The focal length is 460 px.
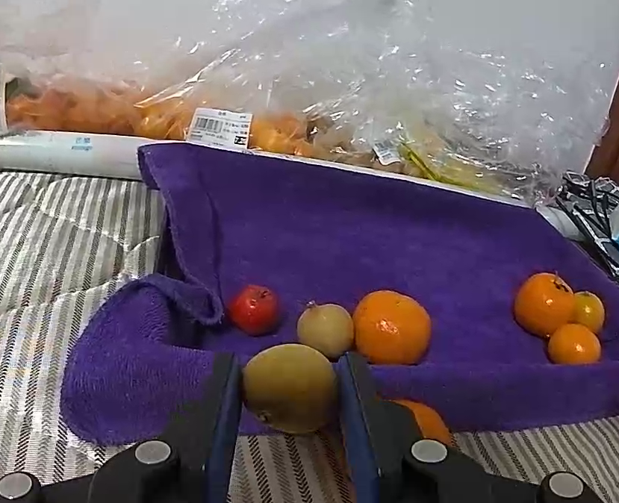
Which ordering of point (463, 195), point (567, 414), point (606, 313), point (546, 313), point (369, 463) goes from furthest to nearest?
point (463, 195)
point (606, 313)
point (546, 313)
point (567, 414)
point (369, 463)

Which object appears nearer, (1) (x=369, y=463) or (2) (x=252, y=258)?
(1) (x=369, y=463)

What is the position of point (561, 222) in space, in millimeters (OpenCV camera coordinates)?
(280, -31, 454)

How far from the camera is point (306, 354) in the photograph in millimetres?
115

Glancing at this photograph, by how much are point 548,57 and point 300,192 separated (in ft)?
1.546

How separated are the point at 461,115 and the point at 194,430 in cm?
43.6

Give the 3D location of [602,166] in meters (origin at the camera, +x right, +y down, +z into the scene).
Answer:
(0.511, -0.146, 0.671)

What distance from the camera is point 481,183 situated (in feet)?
1.356

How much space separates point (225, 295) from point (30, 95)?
0.270 meters

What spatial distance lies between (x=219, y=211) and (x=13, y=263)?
0.462 ft

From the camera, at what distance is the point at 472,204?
38.5cm

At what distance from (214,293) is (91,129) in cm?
23.2

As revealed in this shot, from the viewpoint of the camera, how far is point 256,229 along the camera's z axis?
1.015ft

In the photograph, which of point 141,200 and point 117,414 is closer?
point 117,414

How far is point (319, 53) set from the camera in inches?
16.66

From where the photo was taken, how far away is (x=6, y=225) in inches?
9.81

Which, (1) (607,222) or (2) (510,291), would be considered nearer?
(2) (510,291)

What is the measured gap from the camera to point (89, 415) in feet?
0.497

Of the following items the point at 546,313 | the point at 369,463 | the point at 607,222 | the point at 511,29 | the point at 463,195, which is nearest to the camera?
the point at 369,463

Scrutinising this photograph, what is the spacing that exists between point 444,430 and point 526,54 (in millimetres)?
565

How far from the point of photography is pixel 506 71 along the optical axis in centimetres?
41.1

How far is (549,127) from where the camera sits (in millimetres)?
417

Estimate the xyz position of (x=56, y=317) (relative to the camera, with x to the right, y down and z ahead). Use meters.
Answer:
(-0.126, 0.033, 0.202)
